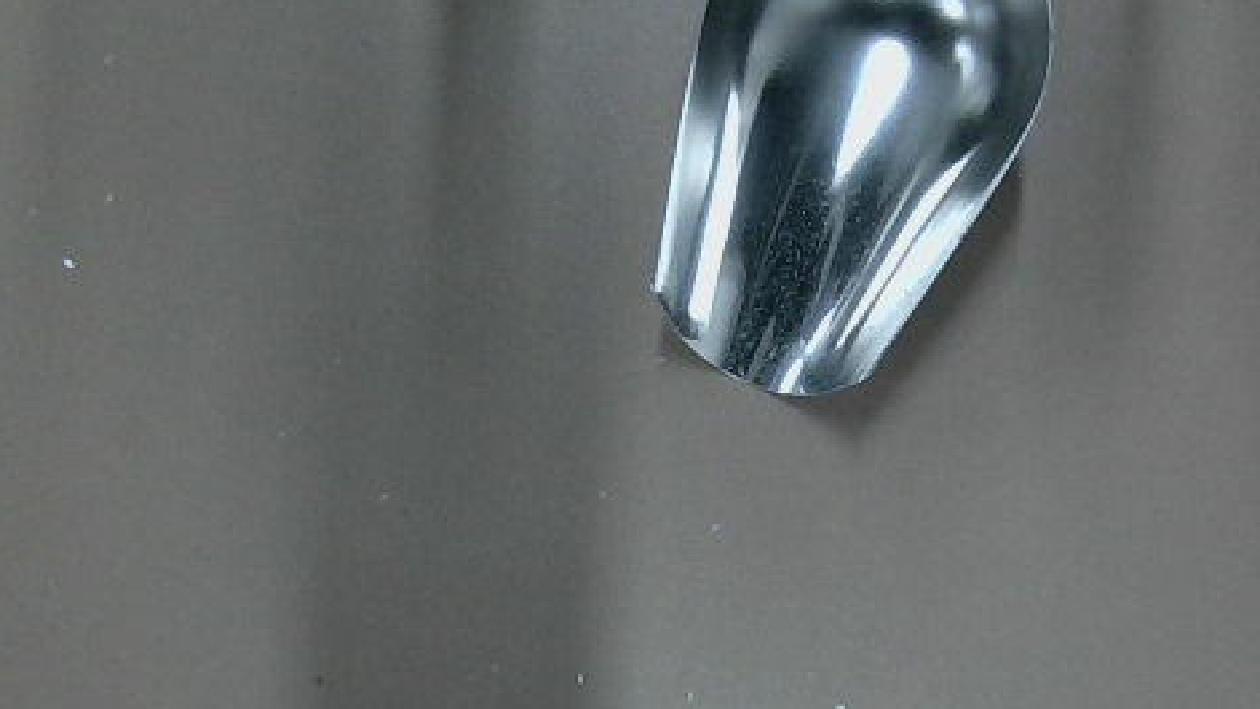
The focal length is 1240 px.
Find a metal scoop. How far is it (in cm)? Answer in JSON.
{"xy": [876, 33], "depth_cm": 34.5}
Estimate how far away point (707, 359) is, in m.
0.367
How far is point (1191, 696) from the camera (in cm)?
37.6
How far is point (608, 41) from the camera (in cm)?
37.3
